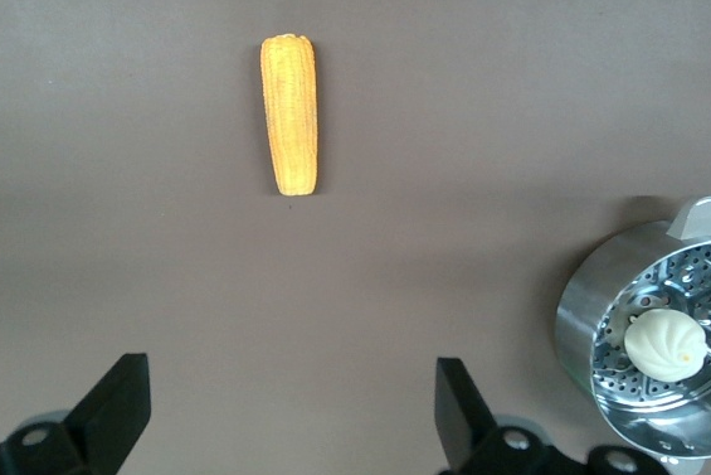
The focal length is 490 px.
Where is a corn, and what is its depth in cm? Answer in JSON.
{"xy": [288, 56], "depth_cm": 44.9}
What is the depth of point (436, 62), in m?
0.49
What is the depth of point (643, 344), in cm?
52.4
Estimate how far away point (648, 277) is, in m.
0.53
